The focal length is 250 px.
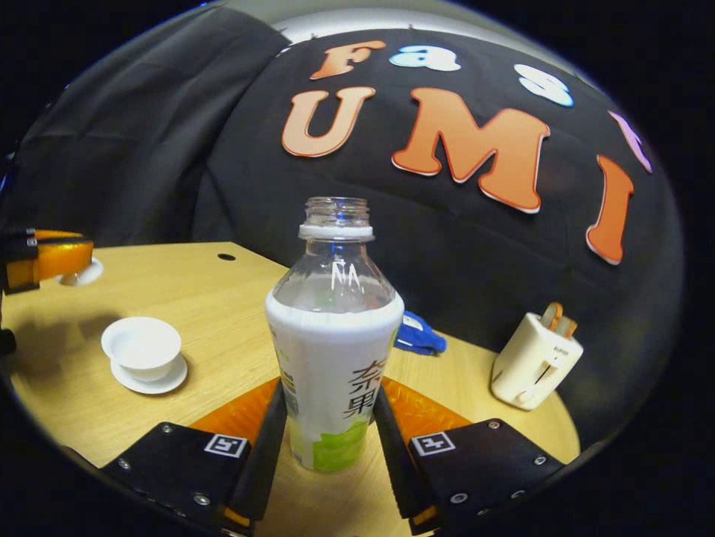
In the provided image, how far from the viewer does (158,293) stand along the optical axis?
277mm

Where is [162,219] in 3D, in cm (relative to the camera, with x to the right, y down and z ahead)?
(-68.0, -20.8, 61.6)

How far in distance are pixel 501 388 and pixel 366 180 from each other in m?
0.506

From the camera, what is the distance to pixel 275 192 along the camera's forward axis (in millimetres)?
580

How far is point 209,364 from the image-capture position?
0.642ft

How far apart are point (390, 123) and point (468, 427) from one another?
578mm

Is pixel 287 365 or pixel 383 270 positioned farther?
pixel 383 270

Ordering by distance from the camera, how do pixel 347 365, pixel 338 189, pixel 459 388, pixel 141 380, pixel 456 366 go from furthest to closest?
1. pixel 338 189
2. pixel 456 366
3. pixel 459 388
4. pixel 141 380
5. pixel 347 365

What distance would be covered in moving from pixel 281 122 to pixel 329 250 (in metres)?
0.713

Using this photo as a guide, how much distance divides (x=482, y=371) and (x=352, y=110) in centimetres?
70.3

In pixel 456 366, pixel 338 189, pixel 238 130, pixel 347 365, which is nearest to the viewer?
pixel 347 365

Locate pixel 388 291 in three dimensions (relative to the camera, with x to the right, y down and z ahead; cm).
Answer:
(1.2, 1.0, 9.2)

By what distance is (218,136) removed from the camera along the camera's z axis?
663mm

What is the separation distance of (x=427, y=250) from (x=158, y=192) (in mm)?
898

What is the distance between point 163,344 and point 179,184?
2.552ft

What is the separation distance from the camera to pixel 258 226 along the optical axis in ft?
2.014

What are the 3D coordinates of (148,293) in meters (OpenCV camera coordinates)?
(-0.326, 0.042, 0.264)

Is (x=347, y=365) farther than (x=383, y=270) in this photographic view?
No

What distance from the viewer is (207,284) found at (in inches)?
14.76

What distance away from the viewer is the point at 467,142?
0.376 meters

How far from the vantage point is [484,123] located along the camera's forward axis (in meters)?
0.354

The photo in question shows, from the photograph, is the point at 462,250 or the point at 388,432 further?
the point at 462,250

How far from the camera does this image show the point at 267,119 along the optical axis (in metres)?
0.582
